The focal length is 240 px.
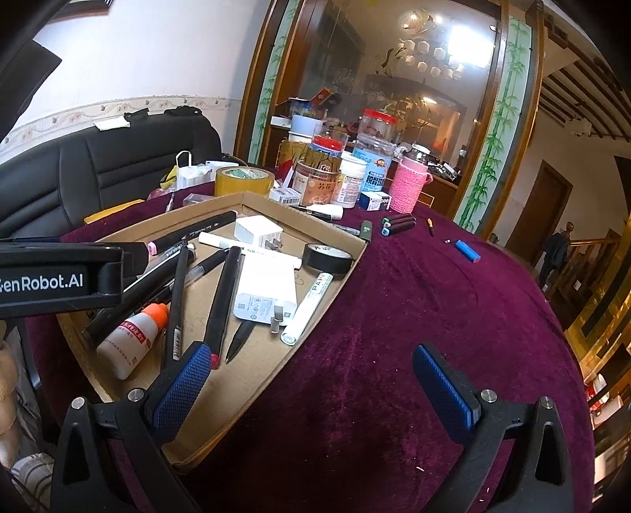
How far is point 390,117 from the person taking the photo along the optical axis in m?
0.46

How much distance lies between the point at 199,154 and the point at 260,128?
533 millimetres

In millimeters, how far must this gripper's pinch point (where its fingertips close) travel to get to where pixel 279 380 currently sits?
61

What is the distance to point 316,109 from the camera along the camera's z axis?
1272mm

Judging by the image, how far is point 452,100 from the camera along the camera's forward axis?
0.95 m

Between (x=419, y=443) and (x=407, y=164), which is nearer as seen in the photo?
(x=419, y=443)

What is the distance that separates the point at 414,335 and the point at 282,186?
0.38 metres

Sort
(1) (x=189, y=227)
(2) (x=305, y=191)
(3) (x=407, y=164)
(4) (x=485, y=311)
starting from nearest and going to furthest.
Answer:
1. (1) (x=189, y=227)
2. (4) (x=485, y=311)
3. (2) (x=305, y=191)
4. (3) (x=407, y=164)

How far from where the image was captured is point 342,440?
0.14m

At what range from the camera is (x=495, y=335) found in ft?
0.88

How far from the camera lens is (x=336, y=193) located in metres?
0.47

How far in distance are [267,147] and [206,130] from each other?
42.7 cm

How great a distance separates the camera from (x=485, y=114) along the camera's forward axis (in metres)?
0.81

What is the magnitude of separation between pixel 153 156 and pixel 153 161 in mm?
27

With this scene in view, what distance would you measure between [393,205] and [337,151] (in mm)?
248

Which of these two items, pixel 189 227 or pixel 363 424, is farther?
pixel 189 227

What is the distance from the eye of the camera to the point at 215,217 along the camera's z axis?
0.998ft

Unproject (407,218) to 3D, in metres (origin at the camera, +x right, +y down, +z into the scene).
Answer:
(0.228, -0.130, 0.537)

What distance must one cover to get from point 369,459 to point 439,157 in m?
1.48

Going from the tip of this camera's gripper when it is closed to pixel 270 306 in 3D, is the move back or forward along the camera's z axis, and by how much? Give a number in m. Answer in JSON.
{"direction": "forward", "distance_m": 0.049}

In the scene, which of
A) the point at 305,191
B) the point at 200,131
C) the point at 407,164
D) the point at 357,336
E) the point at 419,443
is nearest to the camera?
the point at 419,443

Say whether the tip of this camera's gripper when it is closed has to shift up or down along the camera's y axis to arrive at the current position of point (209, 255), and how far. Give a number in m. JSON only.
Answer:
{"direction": "up", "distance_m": 0.055}

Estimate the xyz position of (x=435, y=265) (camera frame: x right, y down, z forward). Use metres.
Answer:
(0.222, -0.013, 0.393)

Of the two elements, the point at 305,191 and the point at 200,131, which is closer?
the point at 305,191

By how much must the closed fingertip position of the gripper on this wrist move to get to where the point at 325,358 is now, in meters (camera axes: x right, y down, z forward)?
(0.010, 0.034, 0.063)

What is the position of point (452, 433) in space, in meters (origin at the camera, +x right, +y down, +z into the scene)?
(0.050, 0.057, 0.061)

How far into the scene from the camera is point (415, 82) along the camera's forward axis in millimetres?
992
